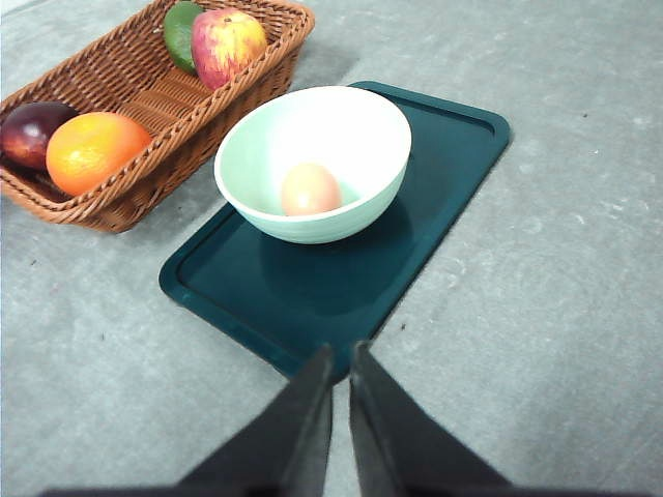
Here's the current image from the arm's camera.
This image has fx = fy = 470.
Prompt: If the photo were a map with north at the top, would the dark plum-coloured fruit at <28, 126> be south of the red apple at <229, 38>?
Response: yes

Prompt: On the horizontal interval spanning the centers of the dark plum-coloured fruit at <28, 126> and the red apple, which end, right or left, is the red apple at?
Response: right

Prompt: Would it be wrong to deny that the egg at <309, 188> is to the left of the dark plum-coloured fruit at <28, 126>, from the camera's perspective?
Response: no

